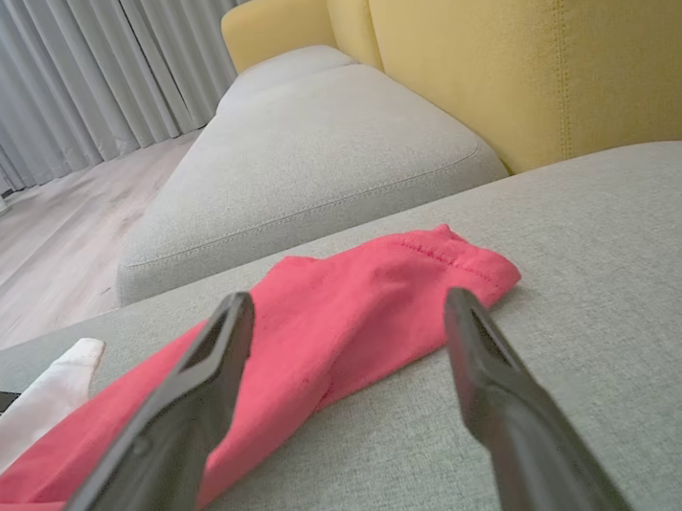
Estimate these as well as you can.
### The yellow upholstered backrest at (571, 19) — depth?
About 47.8 centimeters.

### depth check: point (308, 85) beyond the pale wooden floor at (44, 239)?
No.

### For point (115, 84) and point (554, 73), whose distance to the camera is larger?
That's point (115, 84).

### Can you tell if point (472, 499) is closer to the camera than point (488, 254)?
Yes.

